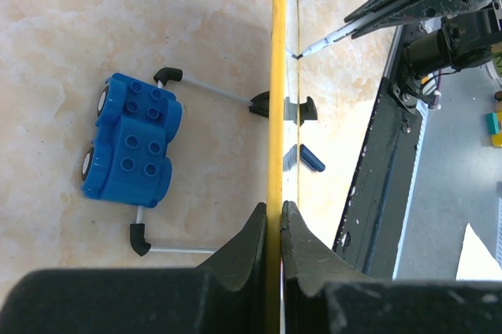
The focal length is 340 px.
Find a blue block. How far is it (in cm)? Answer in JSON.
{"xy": [126, 178], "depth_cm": 23.0}
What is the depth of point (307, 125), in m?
0.404
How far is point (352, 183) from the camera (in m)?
0.447
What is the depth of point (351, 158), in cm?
45.2
